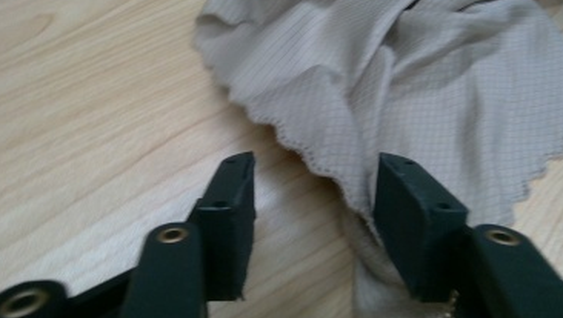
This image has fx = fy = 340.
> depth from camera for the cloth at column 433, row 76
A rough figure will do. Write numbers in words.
Fourteen centimetres
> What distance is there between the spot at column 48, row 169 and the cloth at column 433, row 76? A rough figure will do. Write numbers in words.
Fifteen centimetres
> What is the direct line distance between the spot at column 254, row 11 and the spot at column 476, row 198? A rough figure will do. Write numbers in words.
Thirteen centimetres
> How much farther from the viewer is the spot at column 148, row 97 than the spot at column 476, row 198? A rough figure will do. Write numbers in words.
Four centimetres
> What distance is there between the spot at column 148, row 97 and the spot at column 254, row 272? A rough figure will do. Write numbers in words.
Eight centimetres
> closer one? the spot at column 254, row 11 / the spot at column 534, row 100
The spot at column 534, row 100
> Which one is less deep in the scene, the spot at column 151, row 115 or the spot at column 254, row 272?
The spot at column 254, row 272
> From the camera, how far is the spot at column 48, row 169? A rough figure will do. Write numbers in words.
Twelve centimetres
